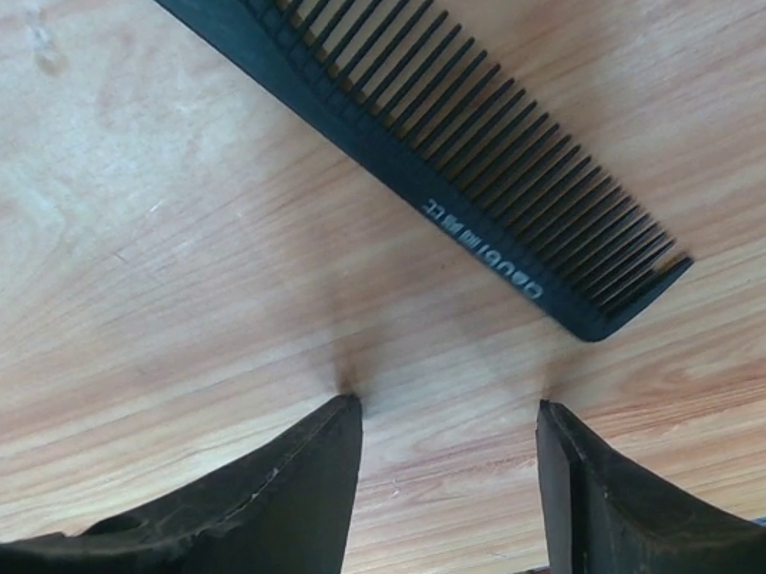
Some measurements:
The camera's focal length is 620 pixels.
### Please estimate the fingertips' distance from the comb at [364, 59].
That's about 82 millimetres.

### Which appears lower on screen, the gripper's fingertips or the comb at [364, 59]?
In the 2D image, the gripper's fingertips appear lower than the comb at [364, 59].

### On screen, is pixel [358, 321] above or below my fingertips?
In the photo, pixel [358, 321] is above the fingertips.

